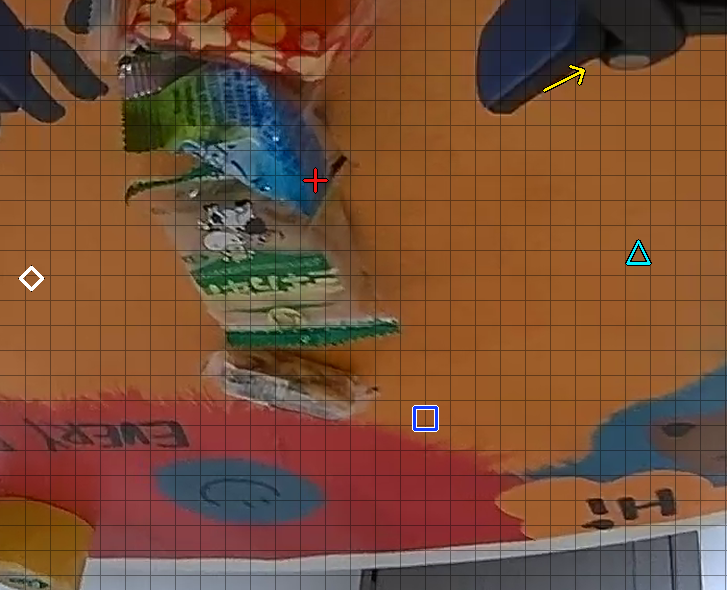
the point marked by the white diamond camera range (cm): 27.2
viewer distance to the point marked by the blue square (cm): 33.3
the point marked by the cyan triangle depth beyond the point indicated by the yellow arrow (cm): 5.3
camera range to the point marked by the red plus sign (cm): 17.9
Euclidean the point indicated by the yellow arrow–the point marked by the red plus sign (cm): 7.5
